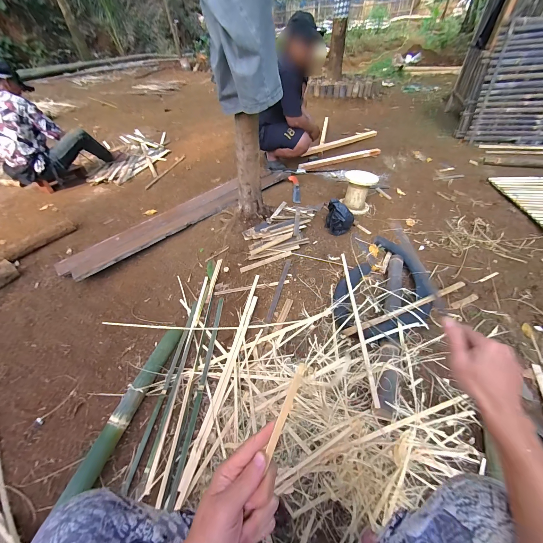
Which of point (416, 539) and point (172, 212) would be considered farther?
point (172, 212)

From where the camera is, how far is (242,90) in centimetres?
79.8

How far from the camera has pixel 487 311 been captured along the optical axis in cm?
102.1

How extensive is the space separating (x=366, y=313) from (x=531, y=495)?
0.752 m

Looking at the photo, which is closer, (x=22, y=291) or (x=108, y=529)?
(x=108, y=529)

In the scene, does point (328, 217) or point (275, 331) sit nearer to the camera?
point (275, 331)

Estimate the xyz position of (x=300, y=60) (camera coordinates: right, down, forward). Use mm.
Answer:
(198, -1421, 1660)

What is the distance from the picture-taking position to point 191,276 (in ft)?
3.847

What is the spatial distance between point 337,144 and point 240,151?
1.791 metres

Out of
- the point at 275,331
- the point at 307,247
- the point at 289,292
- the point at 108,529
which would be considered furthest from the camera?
the point at 307,247

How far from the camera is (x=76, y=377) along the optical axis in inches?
35.65

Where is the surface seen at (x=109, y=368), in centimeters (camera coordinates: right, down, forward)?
(-60.3, 36.2, 91.9)

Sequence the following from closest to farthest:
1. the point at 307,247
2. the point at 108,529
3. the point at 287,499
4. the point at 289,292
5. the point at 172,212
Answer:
the point at 108,529 < the point at 287,499 < the point at 289,292 < the point at 307,247 < the point at 172,212

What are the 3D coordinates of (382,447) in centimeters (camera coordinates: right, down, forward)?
(31.0, 49.3, 69.2)

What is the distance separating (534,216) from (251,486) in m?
2.101

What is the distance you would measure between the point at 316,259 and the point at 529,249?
1120mm

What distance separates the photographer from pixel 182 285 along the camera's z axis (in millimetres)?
1138

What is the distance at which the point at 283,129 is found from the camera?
69.35 inches

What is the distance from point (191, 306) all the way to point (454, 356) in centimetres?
92.6

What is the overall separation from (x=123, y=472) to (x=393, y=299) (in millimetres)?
1069

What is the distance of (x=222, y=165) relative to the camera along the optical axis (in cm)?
233.2

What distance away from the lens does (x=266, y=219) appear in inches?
50.34

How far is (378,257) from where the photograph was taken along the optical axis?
48.97 inches
